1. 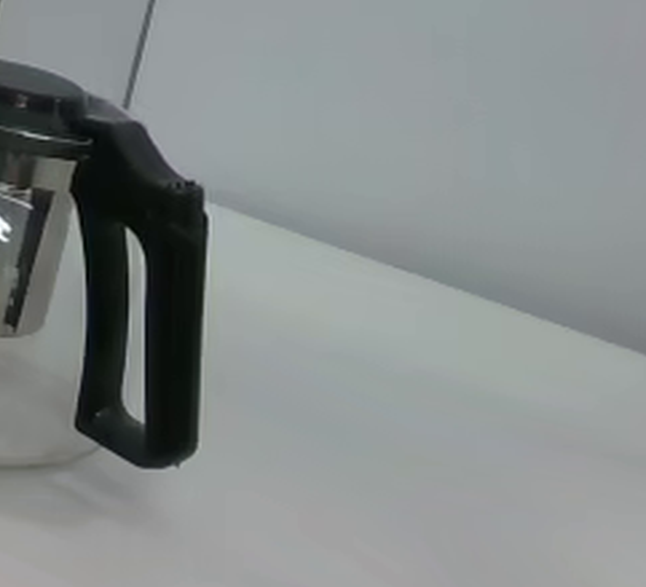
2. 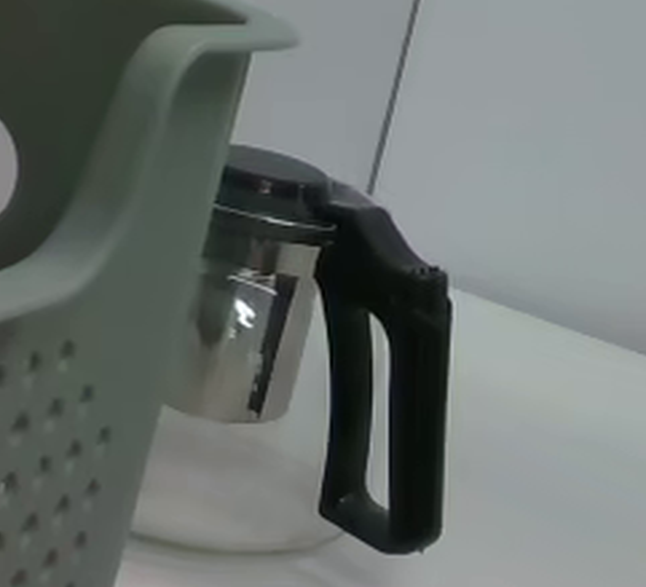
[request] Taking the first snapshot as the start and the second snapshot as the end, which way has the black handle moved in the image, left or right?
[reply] right
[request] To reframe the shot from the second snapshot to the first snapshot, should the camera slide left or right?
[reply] right
